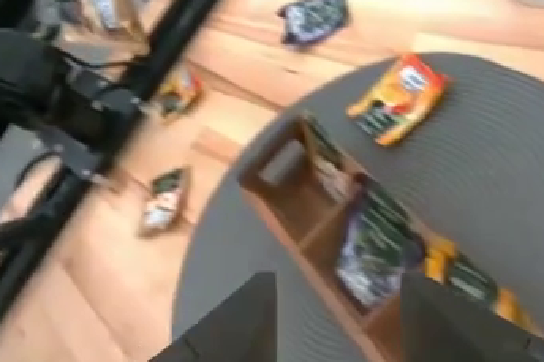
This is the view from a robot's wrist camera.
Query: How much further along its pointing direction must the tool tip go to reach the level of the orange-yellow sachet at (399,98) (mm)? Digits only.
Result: 328
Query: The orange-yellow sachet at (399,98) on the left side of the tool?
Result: no
